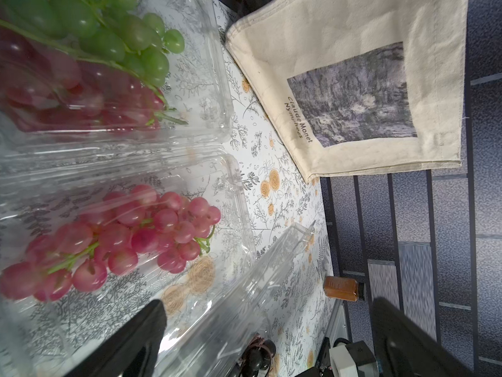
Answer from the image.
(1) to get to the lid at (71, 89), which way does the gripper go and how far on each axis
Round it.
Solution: 11 cm to the left / 8 cm up / 7 cm forward
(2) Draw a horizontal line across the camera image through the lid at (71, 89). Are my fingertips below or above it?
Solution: below
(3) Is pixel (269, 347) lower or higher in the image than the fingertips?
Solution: lower
